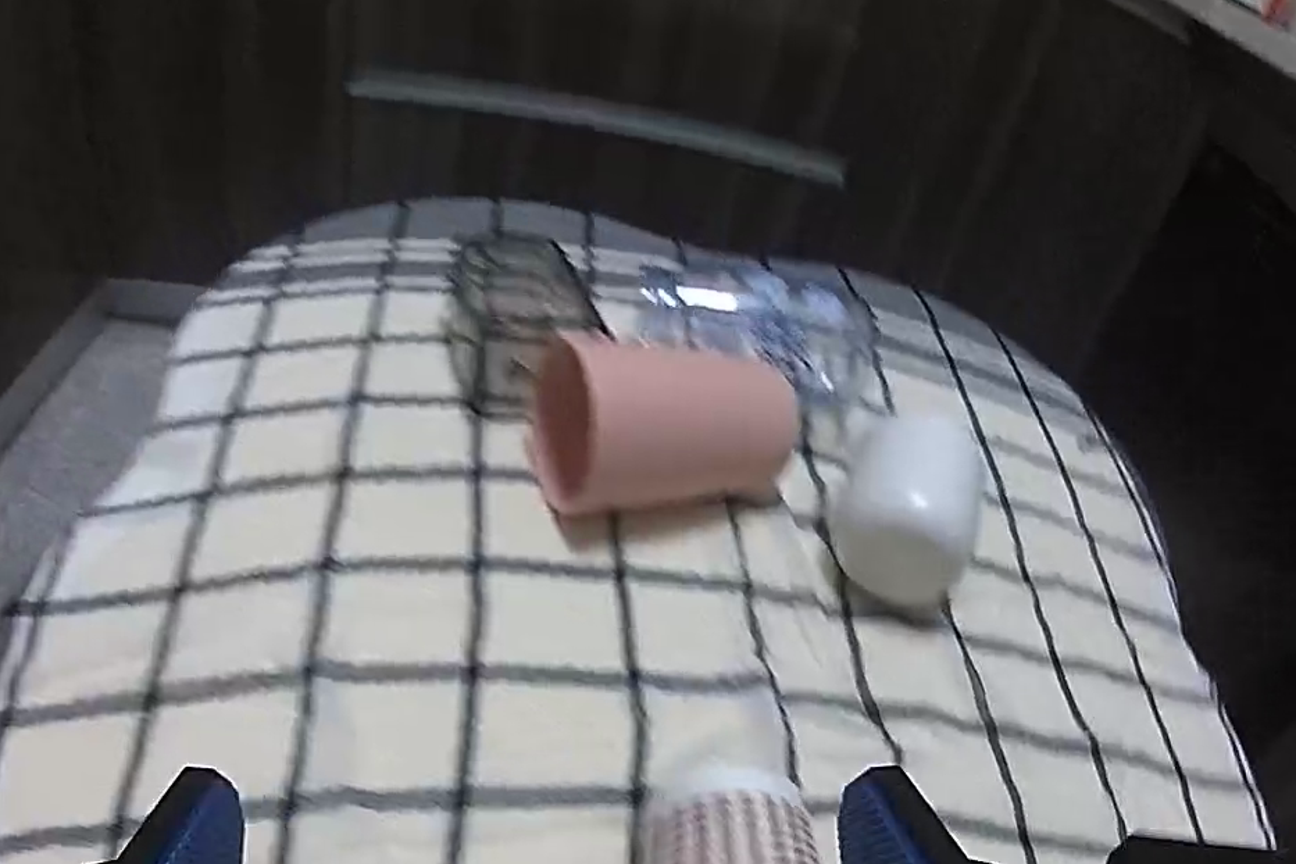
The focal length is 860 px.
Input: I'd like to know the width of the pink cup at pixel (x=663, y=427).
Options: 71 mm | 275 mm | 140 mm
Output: 71 mm
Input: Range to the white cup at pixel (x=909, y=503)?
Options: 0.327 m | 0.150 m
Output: 0.327 m
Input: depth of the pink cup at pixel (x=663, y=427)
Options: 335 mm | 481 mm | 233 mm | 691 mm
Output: 335 mm
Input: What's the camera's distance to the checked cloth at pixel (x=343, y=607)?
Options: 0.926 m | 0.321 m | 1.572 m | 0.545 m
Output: 0.321 m
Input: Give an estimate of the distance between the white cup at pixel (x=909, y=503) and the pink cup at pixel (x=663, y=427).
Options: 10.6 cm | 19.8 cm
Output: 10.6 cm
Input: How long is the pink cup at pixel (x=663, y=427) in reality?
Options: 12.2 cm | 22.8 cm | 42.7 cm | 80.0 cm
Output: 12.2 cm
